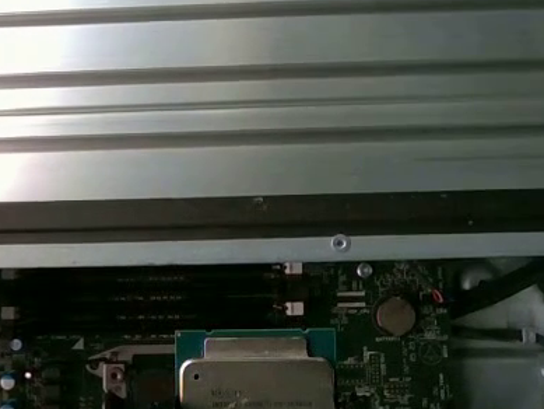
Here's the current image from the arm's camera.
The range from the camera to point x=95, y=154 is 32 cm.
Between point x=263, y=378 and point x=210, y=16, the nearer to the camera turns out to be point x=263, y=378.
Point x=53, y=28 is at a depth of 33 cm.
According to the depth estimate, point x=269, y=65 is 33 cm from the camera.
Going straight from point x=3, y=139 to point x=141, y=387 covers 17 cm.
